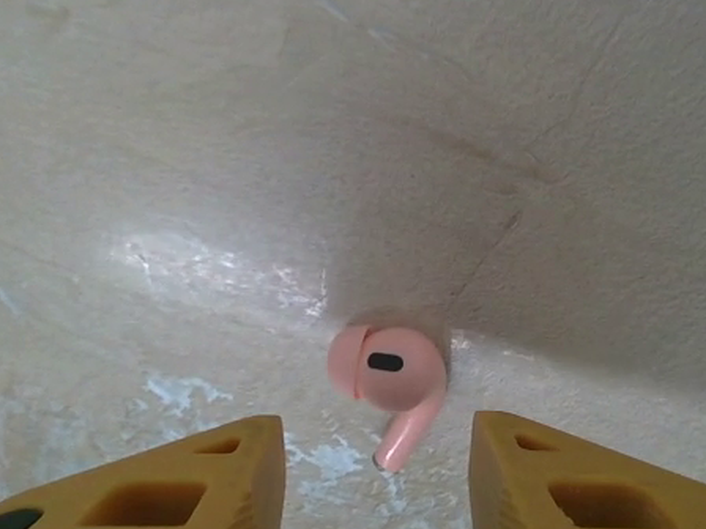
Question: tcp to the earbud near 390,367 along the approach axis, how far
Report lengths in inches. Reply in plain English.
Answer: The gripper's remaining advance to be level with the earbud near 390,367 is 0.7 in.

